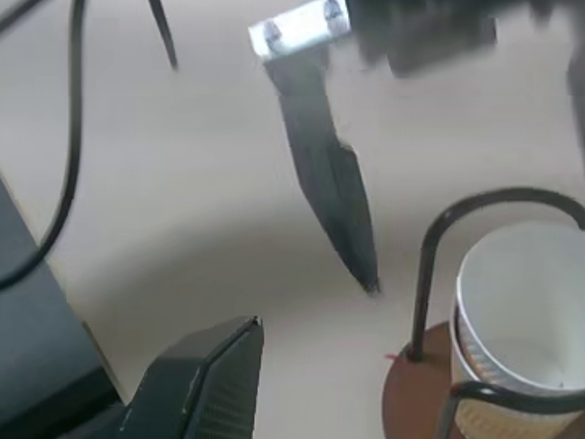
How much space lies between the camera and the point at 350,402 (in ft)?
1.061

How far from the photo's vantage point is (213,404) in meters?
0.074

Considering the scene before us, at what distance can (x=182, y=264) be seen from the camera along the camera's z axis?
38.7 centimetres

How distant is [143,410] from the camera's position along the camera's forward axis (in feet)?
0.230

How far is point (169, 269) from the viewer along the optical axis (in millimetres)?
386

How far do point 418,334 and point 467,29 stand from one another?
0.615ft

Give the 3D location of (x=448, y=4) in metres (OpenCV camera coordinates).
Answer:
(0.043, -0.060, 0.179)

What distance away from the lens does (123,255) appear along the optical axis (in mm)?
394

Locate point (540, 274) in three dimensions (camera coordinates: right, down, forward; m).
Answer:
(0.100, 0.022, 0.248)

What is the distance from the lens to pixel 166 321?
1.203 feet

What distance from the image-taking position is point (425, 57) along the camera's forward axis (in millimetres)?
190

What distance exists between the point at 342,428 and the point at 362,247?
153 mm

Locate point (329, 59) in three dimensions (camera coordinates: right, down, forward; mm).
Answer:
(11, -47, 192)

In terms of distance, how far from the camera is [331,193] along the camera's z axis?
19.3 centimetres
